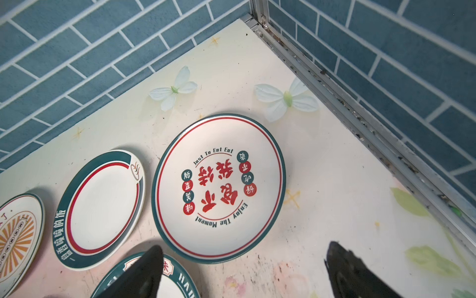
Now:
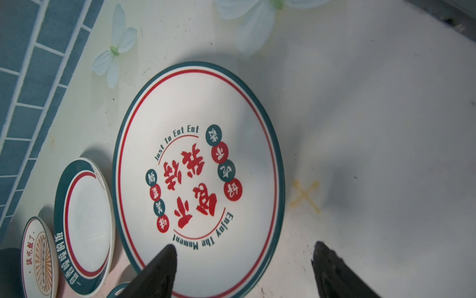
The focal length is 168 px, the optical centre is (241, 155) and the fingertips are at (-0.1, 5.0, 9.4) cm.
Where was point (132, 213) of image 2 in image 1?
[163, 198]
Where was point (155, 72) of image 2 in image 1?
[208, 112]
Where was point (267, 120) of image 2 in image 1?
[280, 154]
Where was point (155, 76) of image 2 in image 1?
[212, 115]
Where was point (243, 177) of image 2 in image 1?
[258, 182]
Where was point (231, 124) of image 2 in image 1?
[256, 152]
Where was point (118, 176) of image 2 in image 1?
[162, 169]
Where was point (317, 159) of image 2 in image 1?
[301, 180]
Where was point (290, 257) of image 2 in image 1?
[279, 233]
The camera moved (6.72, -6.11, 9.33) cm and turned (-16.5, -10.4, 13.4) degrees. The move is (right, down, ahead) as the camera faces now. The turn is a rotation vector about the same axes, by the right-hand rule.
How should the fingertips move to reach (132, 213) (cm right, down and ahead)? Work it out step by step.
In image 1: (163, 198)
Lens distortion: small
Without the rotation = (163, 198) rotated by (16.5, 10.4, -13.4) degrees = (205, 160)
Parallax in x = 205 - 132 = 73 px
Pixels from centre = 205 - 241 = -36 px
Depth = (focal length * move right - pixels from centre * move ahead) / parallax = (168 * 6.72 - (-36) * 9.33) / 73 = (1128.96 - (-335.88)) / 73 = 1464.84 / 73 = 20.1 cm
Right of the camera: about -13.2 cm
Down from the camera: about 6.5 cm
Offset = (right, down, depth) - fingertips = (-13.2, 6.5, 20.1) - (-0.1, 5.0, 9.4) = (-13.1, 1.5, 10.7) cm
Between the fingers? no
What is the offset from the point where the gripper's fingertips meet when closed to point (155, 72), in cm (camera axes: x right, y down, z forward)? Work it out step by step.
In image 1: (208, 112)
Lens distortion: small
Without the rotation = (208, 112) rotated by (16.5, 10.4, -13.4) degrees = (221, 64)
Parallax in x = 221 - 155 = 66 px
Pixels from centre = 221 - 241 = -20 px
Depth = (focal length * move right - pixels from centre * move ahead) / parallax = (168 * 6.72 - (-20) * 9.33) / 66 = (1128.96 - (-186.6)) / 66 = 1315.56 / 66 = 19.9 cm
Right of the camera: about -10.2 cm
Down from the camera: about -9.3 cm
Offset = (right, down, depth) - fingertips = (-10.2, -9.3, 19.9) - (-0.1, 5.0, 9.4) = (-10.1, -14.3, 10.5) cm
Between the fingers? no
